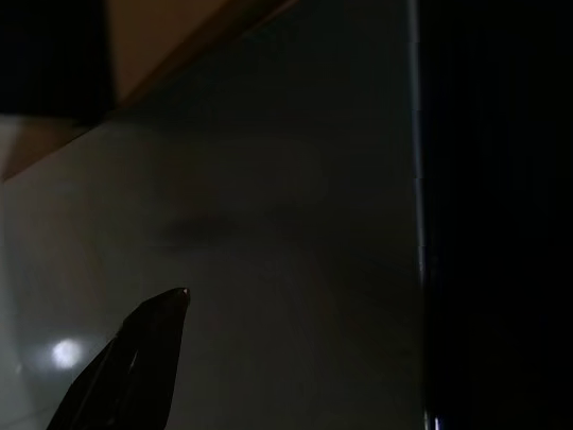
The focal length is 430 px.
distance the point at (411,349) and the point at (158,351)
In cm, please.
6.0cm or so.
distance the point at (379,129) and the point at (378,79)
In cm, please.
1.3cm or so.
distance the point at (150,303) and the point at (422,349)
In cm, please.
6.5cm or so.
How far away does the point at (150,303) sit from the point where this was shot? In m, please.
Looks like 0.094m.
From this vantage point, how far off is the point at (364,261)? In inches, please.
It's 4.4in away.
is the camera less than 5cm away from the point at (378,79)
No
